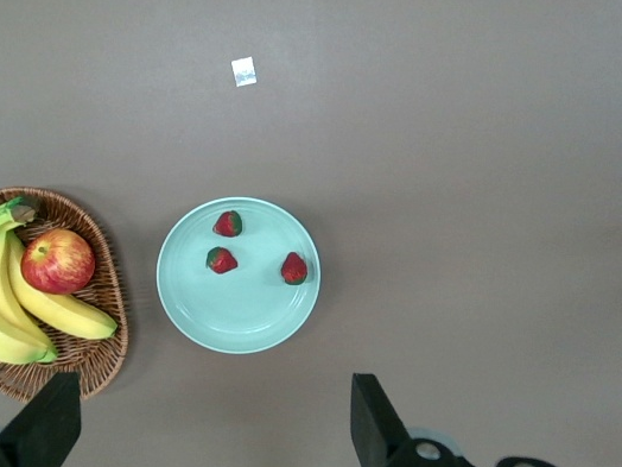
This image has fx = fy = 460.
Operator: Someone told to hand over the left one of the strawberry at [220, 260] and the red-yellow apple, as seen in this photo, gives the strawberry at [220, 260]. Was that wrong?
Robot: Yes.
Operator: To move the red-yellow apple away from the middle of the image, do I slide it right or left?
Robot: Left.
Operator: If the camera pans left, does the brown wicker basket at [95, 359] leave the frame earlier or later than whatever is at the centre right now?
Robot: Later.
